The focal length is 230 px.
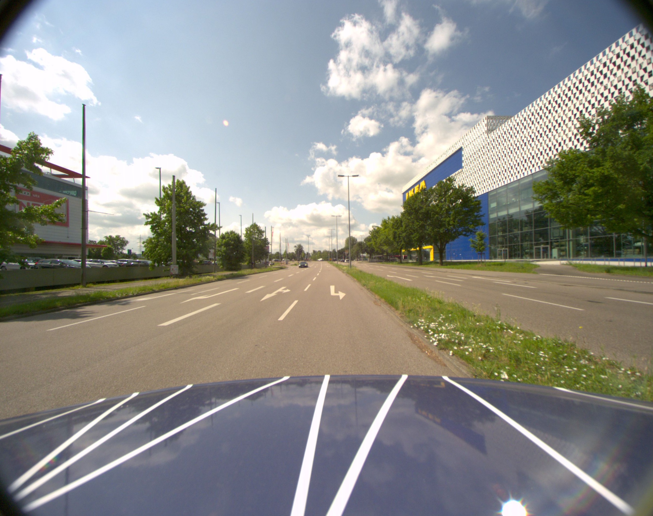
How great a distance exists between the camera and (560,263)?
97.6 ft

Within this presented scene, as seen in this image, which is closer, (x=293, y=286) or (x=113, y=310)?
(x=113, y=310)

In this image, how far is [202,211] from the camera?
84.5 feet

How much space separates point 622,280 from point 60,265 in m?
40.2

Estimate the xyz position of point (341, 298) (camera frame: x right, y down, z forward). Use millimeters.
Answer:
(612, 1621, 9843)

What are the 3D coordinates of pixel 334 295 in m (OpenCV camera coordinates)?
(0.33, 1.66, 10.82)

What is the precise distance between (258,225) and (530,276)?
152ft

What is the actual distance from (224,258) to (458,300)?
36.5 metres

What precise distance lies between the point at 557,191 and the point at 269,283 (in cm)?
2643

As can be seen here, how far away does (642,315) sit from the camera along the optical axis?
649cm

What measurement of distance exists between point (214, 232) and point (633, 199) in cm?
3537

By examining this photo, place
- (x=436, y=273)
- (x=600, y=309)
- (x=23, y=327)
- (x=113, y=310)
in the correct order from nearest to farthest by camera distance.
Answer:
(x=23, y=327), (x=600, y=309), (x=113, y=310), (x=436, y=273)

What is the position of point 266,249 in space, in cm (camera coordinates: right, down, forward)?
(-1380, -251, 5197)

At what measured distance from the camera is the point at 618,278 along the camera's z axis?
1552cm

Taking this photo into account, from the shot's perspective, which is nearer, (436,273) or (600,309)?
(600,309)

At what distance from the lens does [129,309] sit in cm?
901

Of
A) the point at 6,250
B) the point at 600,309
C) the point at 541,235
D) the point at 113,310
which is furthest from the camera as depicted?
the point at 541,235

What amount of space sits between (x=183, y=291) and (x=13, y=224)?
285 inches

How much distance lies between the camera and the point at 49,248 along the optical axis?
2414 inches

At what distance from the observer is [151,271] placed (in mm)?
23033

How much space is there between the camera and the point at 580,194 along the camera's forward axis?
60.1ft

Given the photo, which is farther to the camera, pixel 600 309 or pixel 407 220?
pixel 407 220

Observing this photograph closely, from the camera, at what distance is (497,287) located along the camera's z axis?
13038mm
